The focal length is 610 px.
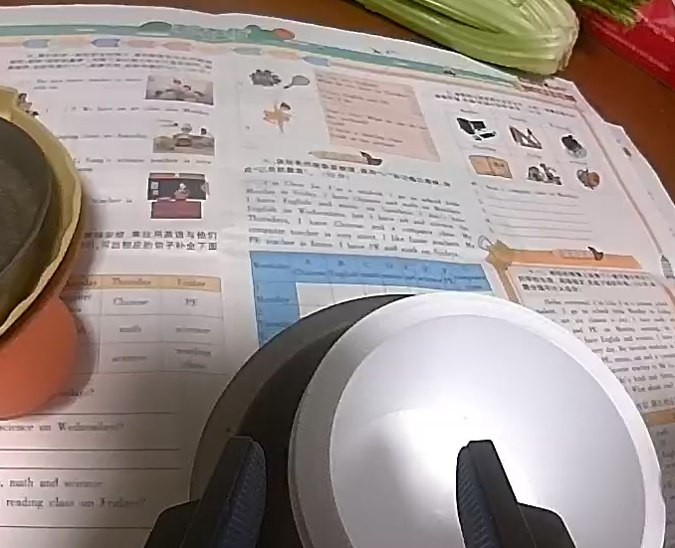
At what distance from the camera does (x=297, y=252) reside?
25.0cm

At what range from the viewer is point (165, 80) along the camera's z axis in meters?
0.30

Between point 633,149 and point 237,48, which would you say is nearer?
point 237,48

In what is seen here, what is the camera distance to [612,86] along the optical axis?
457mm

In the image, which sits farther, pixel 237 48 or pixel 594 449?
pixel 237 48

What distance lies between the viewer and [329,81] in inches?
13.16

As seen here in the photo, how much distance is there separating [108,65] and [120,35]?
1.25 inches

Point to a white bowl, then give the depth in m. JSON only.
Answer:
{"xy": [478, 403], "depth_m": 0.182}

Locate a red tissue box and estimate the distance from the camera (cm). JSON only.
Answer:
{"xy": [657, 43], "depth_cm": 47.4}

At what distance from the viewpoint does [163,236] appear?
9.32 inches

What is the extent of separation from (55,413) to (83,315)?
0.04 metres

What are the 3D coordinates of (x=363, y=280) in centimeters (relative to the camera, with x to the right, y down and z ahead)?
(1.1, 0.3, 24.9)

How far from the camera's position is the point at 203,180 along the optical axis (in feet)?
0.86

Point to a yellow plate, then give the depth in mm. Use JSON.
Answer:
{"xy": [70, 202], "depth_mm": 189}

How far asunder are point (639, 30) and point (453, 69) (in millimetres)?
231

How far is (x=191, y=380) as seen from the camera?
0.662 feet

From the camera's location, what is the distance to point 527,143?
1.162 ft

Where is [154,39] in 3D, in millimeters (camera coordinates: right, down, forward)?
(-104, -132, 318)

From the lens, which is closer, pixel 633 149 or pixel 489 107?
pixel 489 107

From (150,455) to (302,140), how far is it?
16.9 cm
